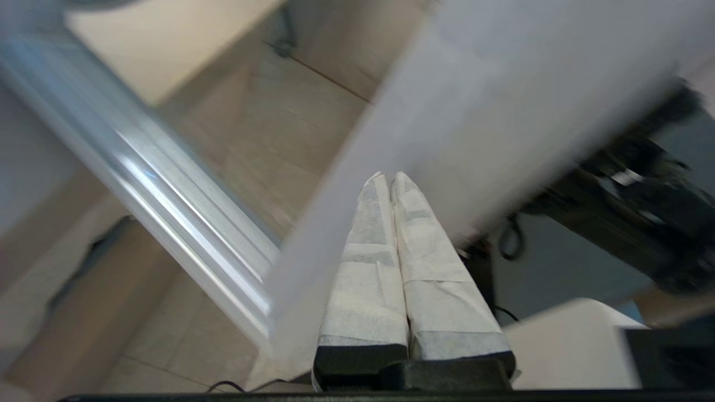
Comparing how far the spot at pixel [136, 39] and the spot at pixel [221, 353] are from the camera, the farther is the spot at pixel [221, 353].
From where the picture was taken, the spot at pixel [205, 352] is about 111.1 centimeters away.
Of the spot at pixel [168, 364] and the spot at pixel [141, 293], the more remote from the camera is the spot at pixel [168, 364].
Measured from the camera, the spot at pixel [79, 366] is 64.5 centimeters away.
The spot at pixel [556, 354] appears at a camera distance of 22.1 centimeters.
